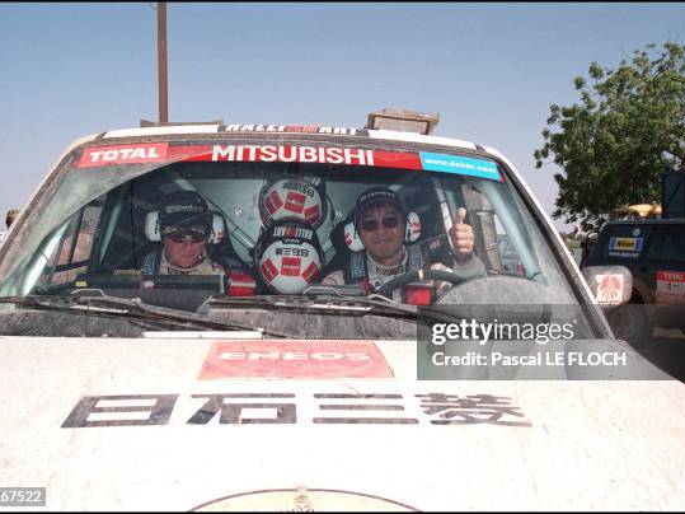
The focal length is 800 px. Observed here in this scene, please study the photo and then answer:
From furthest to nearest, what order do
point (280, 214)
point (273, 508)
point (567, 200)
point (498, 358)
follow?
point (567, 200) > point (280, 214) > point (498, 358) > point (273, 508)

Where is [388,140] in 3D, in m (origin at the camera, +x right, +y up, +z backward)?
(0.17, 0.43, -3.00)

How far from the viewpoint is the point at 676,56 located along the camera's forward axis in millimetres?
3938

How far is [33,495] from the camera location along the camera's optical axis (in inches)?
55.3

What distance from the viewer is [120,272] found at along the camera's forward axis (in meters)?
3.23

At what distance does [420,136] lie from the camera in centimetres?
305

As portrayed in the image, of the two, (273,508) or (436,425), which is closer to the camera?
(273,508)

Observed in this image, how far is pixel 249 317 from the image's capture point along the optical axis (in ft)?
7.83

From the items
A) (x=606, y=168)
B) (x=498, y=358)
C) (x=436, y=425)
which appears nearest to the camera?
(x=436, y=425)

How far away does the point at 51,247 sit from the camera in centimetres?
273

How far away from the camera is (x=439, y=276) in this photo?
297cm

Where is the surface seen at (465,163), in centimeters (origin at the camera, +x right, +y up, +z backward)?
(46, 35, -299)

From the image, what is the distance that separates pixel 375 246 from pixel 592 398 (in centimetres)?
165

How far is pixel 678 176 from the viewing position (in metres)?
6.28

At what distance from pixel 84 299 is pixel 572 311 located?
1.50 metres

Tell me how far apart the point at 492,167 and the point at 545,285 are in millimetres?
562

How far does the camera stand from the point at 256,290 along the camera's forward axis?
2963 mm

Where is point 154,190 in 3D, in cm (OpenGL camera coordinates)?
(-77, 27, -328)

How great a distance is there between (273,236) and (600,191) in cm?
1137

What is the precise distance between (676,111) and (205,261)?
9.51 ft

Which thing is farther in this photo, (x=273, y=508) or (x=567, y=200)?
(x=567, y=200)

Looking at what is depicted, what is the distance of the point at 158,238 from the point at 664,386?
2.07 metres

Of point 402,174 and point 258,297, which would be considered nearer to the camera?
point 258,297
